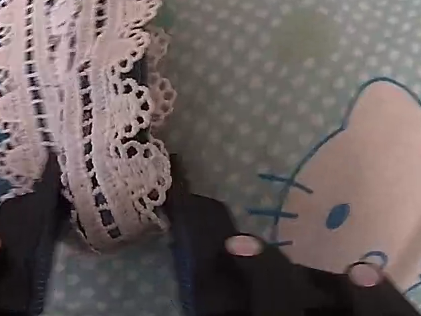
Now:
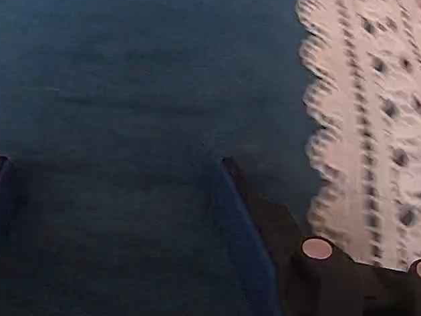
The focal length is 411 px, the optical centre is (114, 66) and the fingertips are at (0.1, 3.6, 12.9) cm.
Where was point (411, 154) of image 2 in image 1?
[63, 35]
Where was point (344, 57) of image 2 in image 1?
out of view
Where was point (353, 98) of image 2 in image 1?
[25, 3]
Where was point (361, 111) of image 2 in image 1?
[29, 12]
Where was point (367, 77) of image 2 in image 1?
out of view
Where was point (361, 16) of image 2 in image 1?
out of view
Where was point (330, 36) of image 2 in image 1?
out of view
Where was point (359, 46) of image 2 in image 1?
out of view
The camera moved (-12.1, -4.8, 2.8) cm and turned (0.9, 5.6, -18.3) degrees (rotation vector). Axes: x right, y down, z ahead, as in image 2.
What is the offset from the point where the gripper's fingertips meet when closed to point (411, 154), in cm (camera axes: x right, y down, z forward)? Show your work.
In image 1: (63, 35)
Lens distortion: too large to triangulate
Depth by eye ≈ 11.0 cm
Right of the camera ≈ 10.1 cm
Down from the camera ≈ 3.0 cm
From the fingertips = (right, down, depth) - fingertips = (10.1, 3.0, 11.0) - (0.1, 3.6, 12.9) = (10.0, -0.6, -1.9) cm
If I closed now, would that point be between the fingertips? no
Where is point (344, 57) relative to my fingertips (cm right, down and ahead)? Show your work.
In image 1: out of view, so can't triangulate
Depth by eye ≈ 13.4 cm
Right of the camera ≈ 8.5 cm
Down from the camera ≈ -0.3 cm
From the fingertips = (right, down, depth) - fingertips = (8.5, -0.3, 13.4) - (0.1, 3.6, 12.9) = (8.4, -3.9, 0.5) cm
If I closed now, would that point be between the fingertips? no
